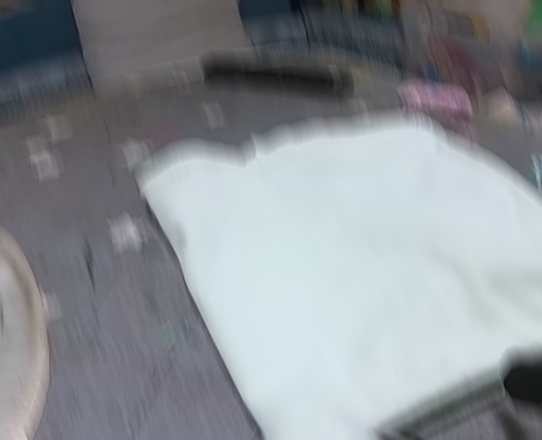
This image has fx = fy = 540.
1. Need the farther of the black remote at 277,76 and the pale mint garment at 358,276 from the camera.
The black remote
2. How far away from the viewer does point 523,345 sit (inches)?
7.7 in
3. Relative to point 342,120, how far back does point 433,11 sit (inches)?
52.0 in
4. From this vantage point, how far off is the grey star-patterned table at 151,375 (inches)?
8.1 in
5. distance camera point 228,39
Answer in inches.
73.2 in
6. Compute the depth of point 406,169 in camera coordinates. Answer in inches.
11.8 in
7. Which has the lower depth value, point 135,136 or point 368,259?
Point 368,259
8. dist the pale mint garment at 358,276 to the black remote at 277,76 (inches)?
14.7 in
